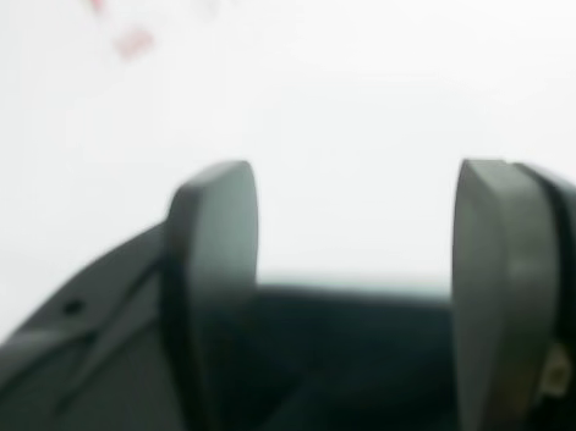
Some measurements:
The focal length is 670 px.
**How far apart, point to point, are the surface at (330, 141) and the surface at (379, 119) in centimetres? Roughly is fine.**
roughly 2 centimetres

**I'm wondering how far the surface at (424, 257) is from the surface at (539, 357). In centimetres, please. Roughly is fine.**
roughly 13 centimetres

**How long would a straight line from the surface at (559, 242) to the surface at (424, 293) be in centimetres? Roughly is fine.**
roughly 12 centimetres

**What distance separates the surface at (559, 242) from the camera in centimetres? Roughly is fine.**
roughly 8 centimetres

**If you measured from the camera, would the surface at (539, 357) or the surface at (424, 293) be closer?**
the surface at (539, 357)

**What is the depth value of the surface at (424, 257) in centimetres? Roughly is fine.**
roughly 22 centimetres

